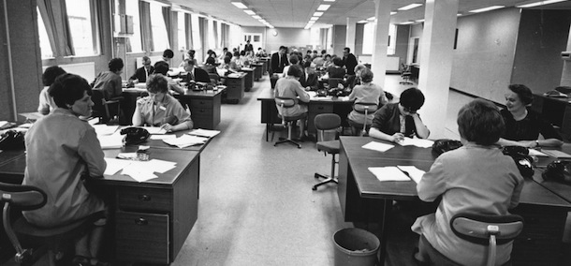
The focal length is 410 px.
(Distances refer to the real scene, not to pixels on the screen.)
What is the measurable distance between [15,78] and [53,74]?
85.6 inches

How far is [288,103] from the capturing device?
6.22 m

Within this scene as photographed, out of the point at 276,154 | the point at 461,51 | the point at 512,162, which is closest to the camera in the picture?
the point at 512,162

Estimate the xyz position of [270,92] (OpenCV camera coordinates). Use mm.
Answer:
(-288, -759, 7555)

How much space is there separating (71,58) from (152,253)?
736cm

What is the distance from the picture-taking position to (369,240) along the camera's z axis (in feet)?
9.50

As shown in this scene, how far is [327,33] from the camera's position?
25172mm

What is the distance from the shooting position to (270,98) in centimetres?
675

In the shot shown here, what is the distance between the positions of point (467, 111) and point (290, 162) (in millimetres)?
3686

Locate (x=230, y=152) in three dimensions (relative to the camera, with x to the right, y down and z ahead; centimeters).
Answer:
(-82, 29, 606)

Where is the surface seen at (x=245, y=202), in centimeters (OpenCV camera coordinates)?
(-41, 72, 420)

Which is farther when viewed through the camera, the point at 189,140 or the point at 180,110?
the point at 180,110

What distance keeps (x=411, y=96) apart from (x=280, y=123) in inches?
154

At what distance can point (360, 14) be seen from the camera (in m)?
15.4

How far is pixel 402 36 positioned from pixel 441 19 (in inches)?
600

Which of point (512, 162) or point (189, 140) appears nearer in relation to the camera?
point (512, 162)

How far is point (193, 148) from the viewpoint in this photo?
3.32 meters

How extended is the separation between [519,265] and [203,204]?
277 cm

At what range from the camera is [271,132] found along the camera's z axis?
7.35m

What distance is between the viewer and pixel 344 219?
12.2 feet

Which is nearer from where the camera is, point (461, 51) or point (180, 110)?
point (180, 110)

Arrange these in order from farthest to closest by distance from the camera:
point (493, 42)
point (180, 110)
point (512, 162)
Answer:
point (493, 42), point (180, 110), point (512, 162)

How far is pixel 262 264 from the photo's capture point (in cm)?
302
